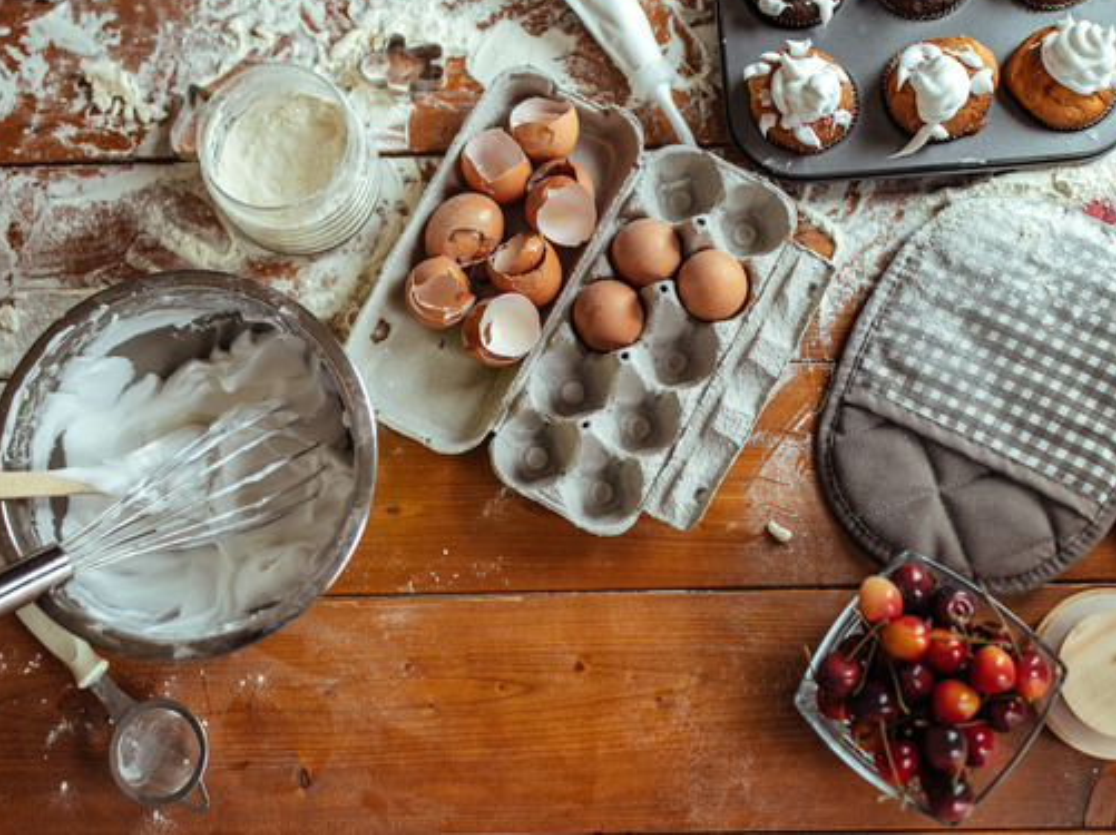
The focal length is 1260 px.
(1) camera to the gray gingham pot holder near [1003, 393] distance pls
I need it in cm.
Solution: 86.1 cm
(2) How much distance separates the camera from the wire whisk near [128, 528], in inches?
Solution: 29.6 in
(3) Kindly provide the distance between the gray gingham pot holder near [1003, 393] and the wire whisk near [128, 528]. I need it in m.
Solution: 0.578 m
